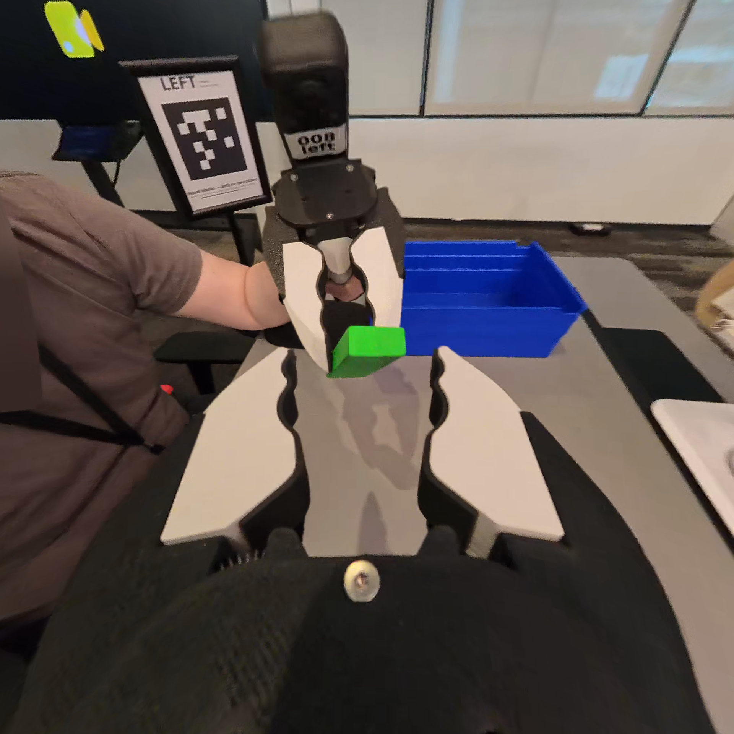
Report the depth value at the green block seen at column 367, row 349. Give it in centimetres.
15.1 cm
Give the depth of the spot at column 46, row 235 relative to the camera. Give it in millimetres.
312 mm
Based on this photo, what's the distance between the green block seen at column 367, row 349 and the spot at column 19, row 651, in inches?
21.8 in
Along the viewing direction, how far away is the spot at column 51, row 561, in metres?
0.346 m
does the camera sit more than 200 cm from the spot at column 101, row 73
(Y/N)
N
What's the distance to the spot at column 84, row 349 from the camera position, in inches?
13.8 in
